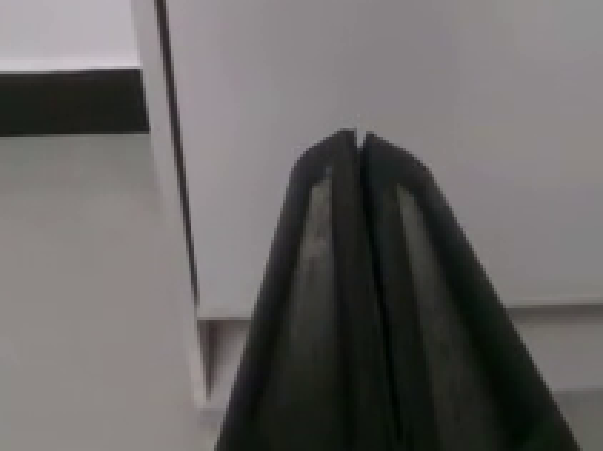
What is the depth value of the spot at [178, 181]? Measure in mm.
377 millimetres

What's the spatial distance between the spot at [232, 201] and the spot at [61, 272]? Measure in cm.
26.3 centimetres

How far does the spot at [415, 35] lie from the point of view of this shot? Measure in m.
0.326 metres

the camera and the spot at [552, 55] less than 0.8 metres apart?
yep

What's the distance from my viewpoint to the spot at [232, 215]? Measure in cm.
40.1 centimetres

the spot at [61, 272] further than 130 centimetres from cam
nope

